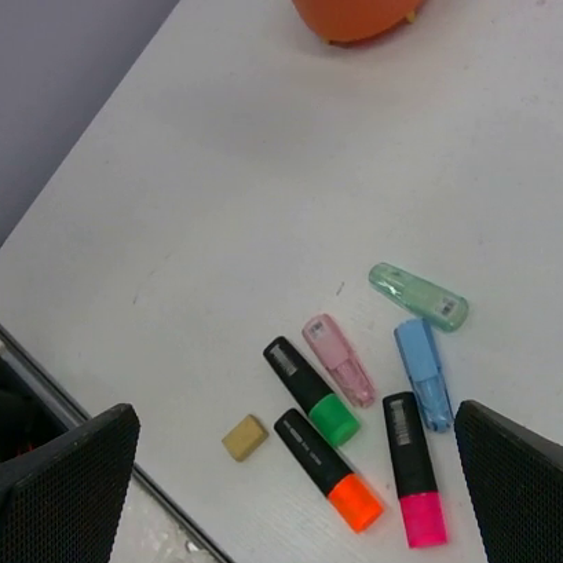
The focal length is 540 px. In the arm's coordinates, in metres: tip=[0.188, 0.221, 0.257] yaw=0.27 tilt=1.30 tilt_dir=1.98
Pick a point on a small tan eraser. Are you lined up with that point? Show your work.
Small tan eraser: at (249, 432)
Where the gripper would land, going straight down: (463, 498)
Gap right in the image ≈ -0.156 m
Gap up in the image ≈ 0.055 m
Image right, in the arm's axes = (cos(yaw), sin(yaw)) = (cos(0.27), sin(0.27)) = (0.964, 0.267)
Image up, in the arm's axes = (-sin(yaw), cos(yaw)) = (-0.267, 0.964)
Move = gap right × image right + gap up × image up = -0.156 × (0.964, 0.267) + 0.055 × (-0.267, 0.964) = (-0.165, 0.011) m
Target = tip + move = (0.188, 0.221) + (-0.165, 0.011) = (0.023, 0.232) m
Distance to move = √((-0.165)² + 0.011²) = 0.165 m
Lined up (within 0.02 m)? 0.165 ≥ 0.02, so no
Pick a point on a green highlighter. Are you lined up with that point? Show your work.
Green highlighter: at (320, 402)
Where the gripper would land, going straight down: (463, 498)
Gap right in the image ≈ -0.094 m
Gap up in the image ≈ 0.072 m
Image right, in the arm's axes = (cos(yaw), sin(yaw)) = (cos(0.27), sin(0.27)) = (0.964, 0.267)
Image up, in the arm's axes = (-sin(yaw), cos(yaw)) = (-0.267, 0.964)
Move = gap right × image right + gap up × image up = -0.094 × (0.964, 0.267) + 0.072 × (-0.267, 0.964) = (-0.110, 0.044) m
Target = tip + move = (0.188, 0.221) + (-0.110, 0.044) = (0.078, 0.265) m
Distance to move = √((-0.110)² + 0.044²) = 0.118 m
Lined up (within 0.02 m)? 0.118 ≥ 0.02, so no
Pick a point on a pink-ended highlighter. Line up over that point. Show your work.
Pink-ended highlighter: at (322, 333)
Where the gripper would land, going straight down: (463, 498)
Gap right in the image ≈ -0.092 m
Gap up in the image ≈ 0.128 m
Image right, in the arm's axes = (cos(yaw), sin(yaw)) = (cos(0.27), sin(0.27)) = (0.964, 0.267)
Image up, in the arm's axes = (-sin(yaw), cos(yaw)) = (-0.267, 0.964)
Move = gap right × image right + gap up × image up = -0.092 × (0.964, 0.267) + 0.128 × (-0.267, 0.964) = (-0.123, 0.099) m
Target = tip + move = (0.188, 0.221) + (-0.123, 0.099) = (0.065, 0.320) m
Distance to move = √((-0.123)² + 0.099²) = 0.158 m
Lined up before the move (within 0.02 m)? 0.158 ≥ 0.02, so no
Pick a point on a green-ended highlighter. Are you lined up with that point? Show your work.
Green-ended highlighter: at (430, 302)
Where the gripper would land, going straight down: (463, 498)
Gap right in the image ≈ -0.007 m
Gap up in the image ≈ 0.139 m
Image right, in the arm's axes = (cos(yaw), sin(yaw)) = (cos(0.27), sin(0.27)) = (0.964, 0.267)
Image up, in the arm's axes = (-sin(yaw), cos(yaw)) = (-0.267, 0.964)
Move = gap right × image right + gap up × image up = -0.007 × (0.964, 0.267) + 0.139 × (-0.267, 0.964) = (-0.044, 0.132) m
Target = tip + move = (0.188, 0.221) + (-0.044, 0.132) = (0.144, 0.353) m
Distance to move = √((-0.044)² + 0.132²) = 0.139 m
Lined up (within 0.02 m)? 0.139 ≥ 0.02, so no
